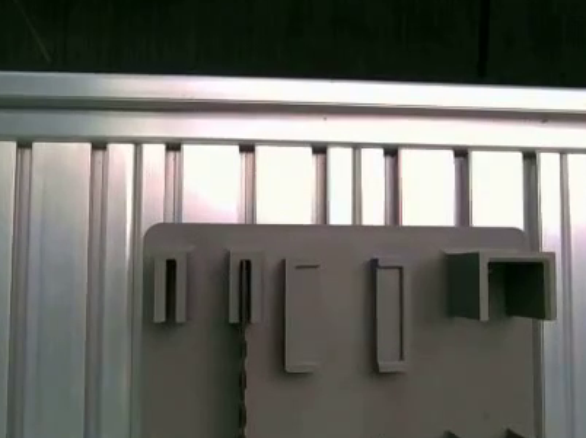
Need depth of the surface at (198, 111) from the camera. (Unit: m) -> About 0.314 metres.
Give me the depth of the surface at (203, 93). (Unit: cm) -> Roughly 31.2 centimetres.
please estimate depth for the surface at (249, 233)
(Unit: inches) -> It's about 11.9 inches away.
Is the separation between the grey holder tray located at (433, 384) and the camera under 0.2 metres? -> No
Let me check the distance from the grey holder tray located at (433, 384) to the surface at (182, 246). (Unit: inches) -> It's about 6.0 inches.
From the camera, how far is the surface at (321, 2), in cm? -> Around 117.0 centimetres.
